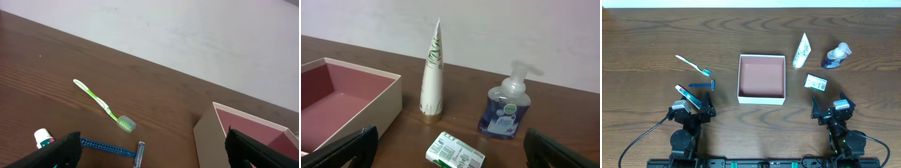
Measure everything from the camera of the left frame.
Question: How much distance lies between the toothbrush at (103, 107) and the razor at (110, 149), point to point? Round it. Answer in a sentence.
Answer: The distance is about 4 inches.

Question: How much distance lies between the spot at (22, 151) and the spot at (128, 115), point to point? Round it. Answer in a sentence.
Answer: The distance is about 7 inches.

Question: How much distance lies between the spot at (221, 58) and the spot at (263, 116), point to point? Round it. Answer in a sentence.
Answer: The distance is about 10 inches.

Question: How much distance lies between the spot at (13, 12) and the spot at (278, 25), point to point? Round it. Answer in a sentence.
Answer: The distance is about 37 inches.

Question: How far away from the viewer does the toothbrush at (103, 107) sit? Round it. Answer in a sentence.
Answer: The depth is 12 inches.

Question: How far from the camera would you say the spot at (278, 25) is? Round it. Tell me briefly.
Answer: Approximately 20 inches.

Question: Are the camera and the razor at (110, 149) separated by more than 20 inches? Reply YES or NO.
Answer: NO.

